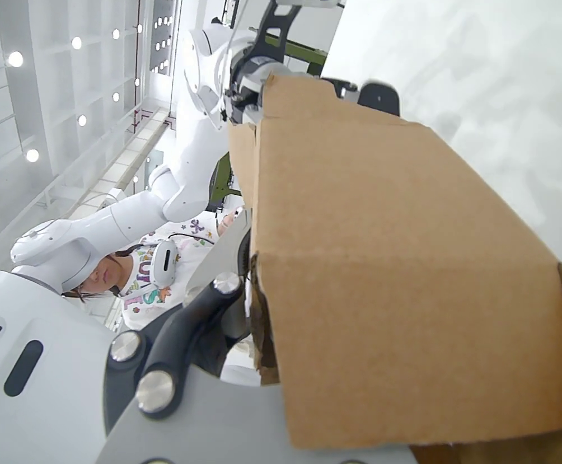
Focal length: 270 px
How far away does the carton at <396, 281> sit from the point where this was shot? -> Around 64 millimetres.
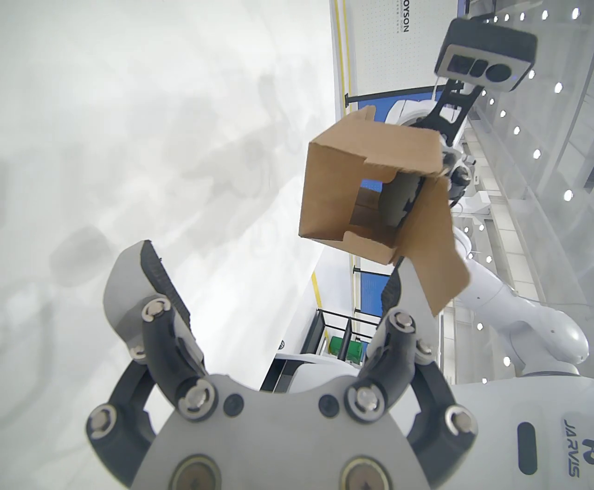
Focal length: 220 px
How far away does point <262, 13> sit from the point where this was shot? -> Around 240 millimetres.
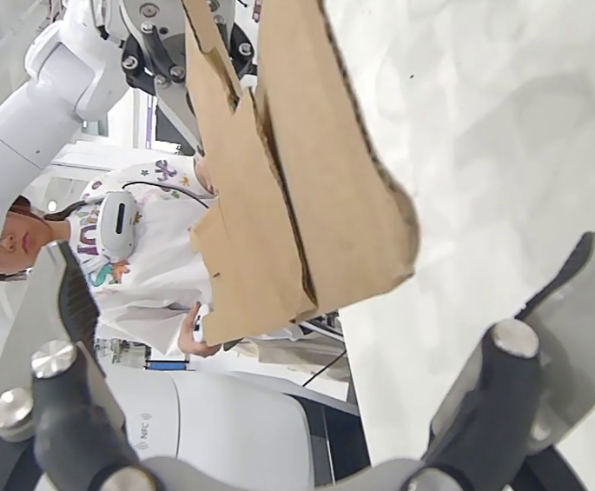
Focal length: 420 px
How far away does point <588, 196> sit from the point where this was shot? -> Around 180 millimetres.
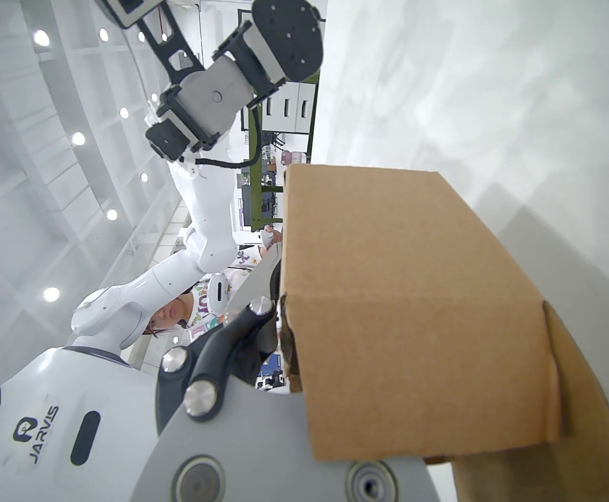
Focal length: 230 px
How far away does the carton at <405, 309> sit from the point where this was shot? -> Around 60 millimetres.
